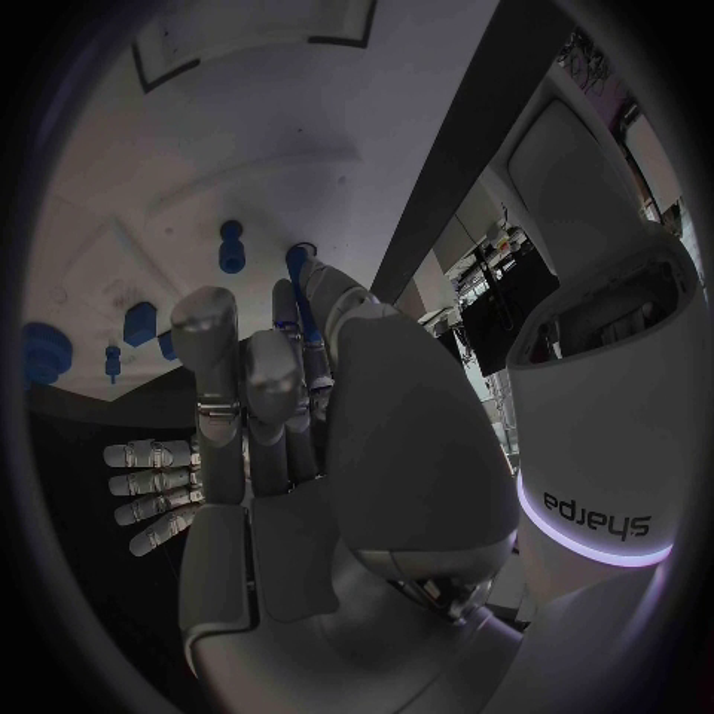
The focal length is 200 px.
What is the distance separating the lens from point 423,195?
13.4 centimetres

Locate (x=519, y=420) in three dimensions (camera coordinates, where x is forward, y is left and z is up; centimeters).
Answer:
(15.3, -16.3, -5.2)

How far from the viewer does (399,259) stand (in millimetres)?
210

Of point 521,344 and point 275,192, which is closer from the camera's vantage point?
point 275,192

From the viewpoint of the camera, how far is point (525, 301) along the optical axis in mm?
834

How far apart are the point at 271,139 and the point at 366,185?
0.197 feet

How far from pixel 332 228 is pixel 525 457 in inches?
9.65

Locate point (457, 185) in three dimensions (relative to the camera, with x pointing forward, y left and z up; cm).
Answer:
(13.2, -8.7, 11.4)

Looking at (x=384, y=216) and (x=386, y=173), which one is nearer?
(x=386, y=173)

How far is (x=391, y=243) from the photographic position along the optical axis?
0.18 m

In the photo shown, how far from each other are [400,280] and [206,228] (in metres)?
0.23

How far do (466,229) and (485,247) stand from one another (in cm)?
14.6

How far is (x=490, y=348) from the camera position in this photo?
3.344ft

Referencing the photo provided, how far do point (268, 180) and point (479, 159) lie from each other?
0.15m

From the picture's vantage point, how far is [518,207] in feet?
0.63

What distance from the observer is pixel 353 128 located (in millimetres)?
73

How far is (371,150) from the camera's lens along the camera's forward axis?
0.09m

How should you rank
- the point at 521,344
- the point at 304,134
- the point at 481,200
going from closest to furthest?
the point at 304,134, the point at 521,344, the point at 481,200

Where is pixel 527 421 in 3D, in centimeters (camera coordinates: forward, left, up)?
(14.3, -16.5, -5.1)

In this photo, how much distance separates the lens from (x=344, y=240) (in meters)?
0.14

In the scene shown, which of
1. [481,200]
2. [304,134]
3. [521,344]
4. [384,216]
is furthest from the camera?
[481,200]

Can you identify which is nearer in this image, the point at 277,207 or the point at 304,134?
the point at 304,134

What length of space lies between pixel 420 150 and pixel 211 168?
0.11m
